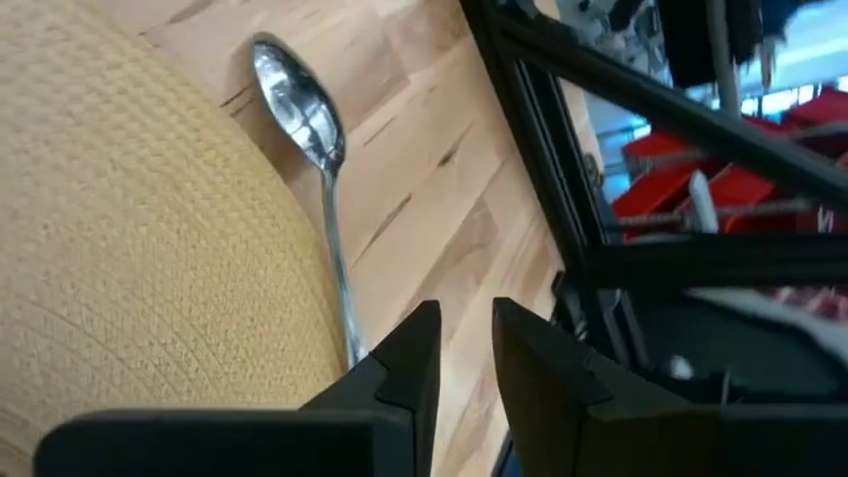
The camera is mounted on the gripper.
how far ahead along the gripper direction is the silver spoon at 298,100 About 92 millimetres
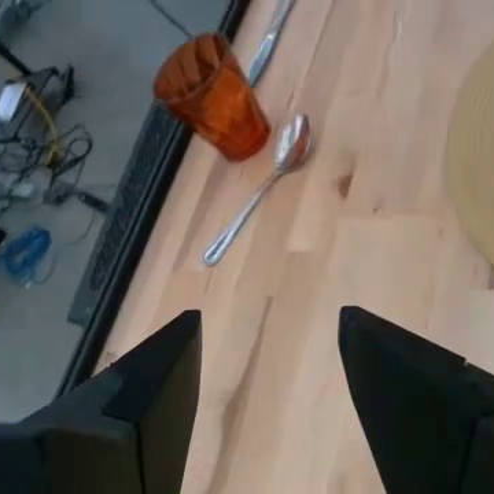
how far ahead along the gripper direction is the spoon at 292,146 About 359 millimetres
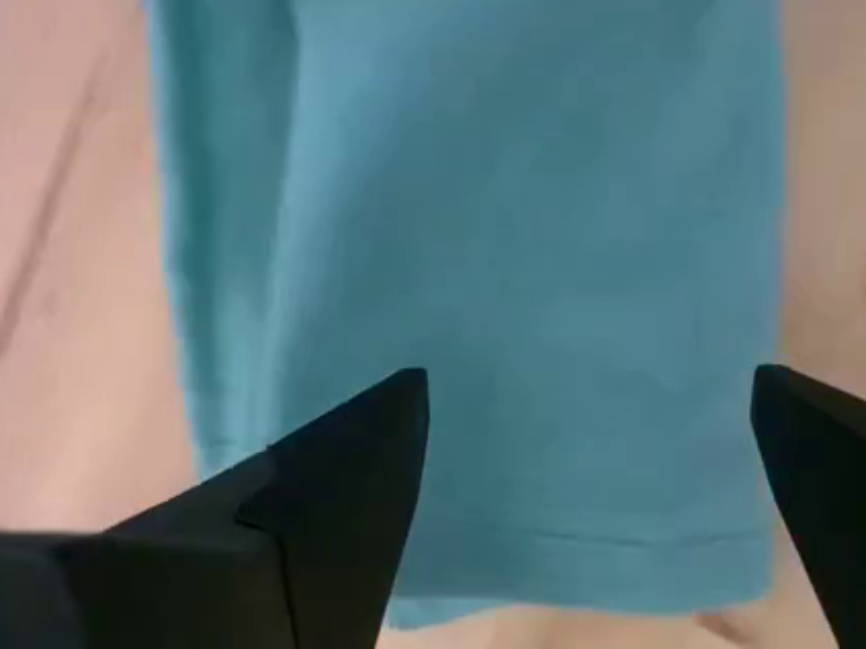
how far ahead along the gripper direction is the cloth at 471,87 About 81 millimetres
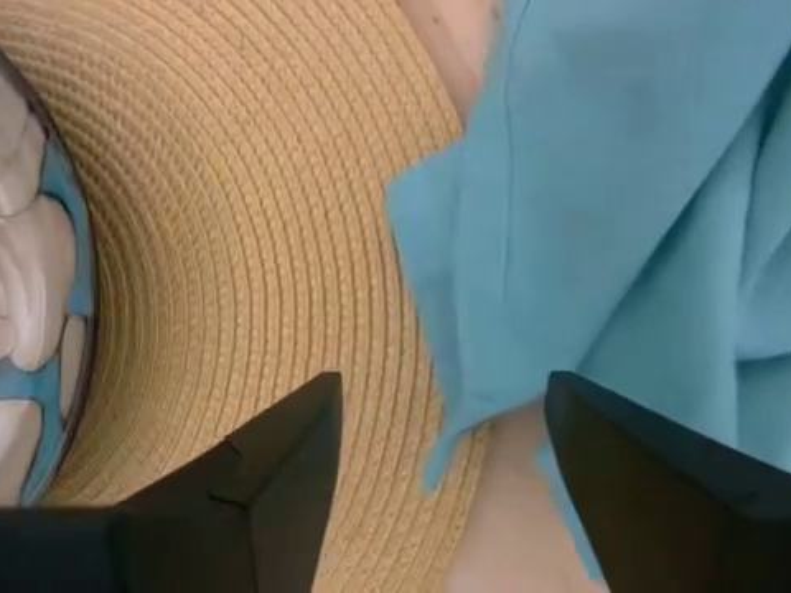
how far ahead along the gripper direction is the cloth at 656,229 About 59 millimetres
